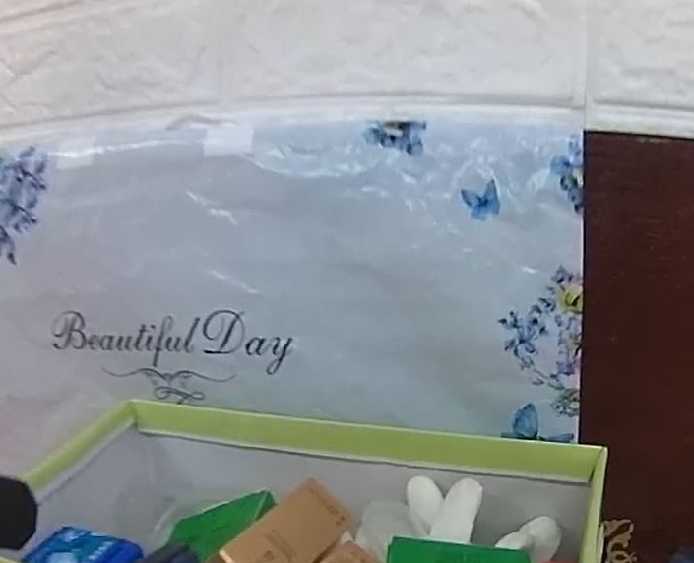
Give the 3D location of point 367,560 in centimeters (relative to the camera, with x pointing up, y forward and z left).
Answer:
(-12.1, 30.4, -0.8)

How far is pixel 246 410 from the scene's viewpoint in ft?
1.37

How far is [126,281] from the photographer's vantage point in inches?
16.72

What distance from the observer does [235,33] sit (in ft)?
1.31

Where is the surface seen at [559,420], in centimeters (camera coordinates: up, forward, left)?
(-7.1, 36.2, -10.9)

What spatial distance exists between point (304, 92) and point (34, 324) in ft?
0.76

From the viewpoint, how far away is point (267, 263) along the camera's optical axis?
15.51 inches

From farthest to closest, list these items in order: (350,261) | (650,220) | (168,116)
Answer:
(168,116), (350,261), (650,220)

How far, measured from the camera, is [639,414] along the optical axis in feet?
1.15

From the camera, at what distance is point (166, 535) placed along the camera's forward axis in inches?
16.79

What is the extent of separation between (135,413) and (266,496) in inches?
4.49

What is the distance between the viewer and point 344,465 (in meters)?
0.38

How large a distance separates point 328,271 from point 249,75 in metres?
0.12

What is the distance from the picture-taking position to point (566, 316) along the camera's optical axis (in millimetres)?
352

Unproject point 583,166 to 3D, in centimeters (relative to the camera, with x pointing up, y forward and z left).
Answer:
(5.7, 33.7, -11.2)

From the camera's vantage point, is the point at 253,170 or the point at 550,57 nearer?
the point at 550,57

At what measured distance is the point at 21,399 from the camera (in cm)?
47.5

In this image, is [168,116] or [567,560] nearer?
[567,560]

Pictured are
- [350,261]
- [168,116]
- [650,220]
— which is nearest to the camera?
[650,220]

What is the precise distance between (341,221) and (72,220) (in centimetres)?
17.4

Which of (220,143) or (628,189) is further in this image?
(220,143)

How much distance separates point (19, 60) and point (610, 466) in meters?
0.45

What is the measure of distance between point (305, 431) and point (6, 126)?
0.30 meters
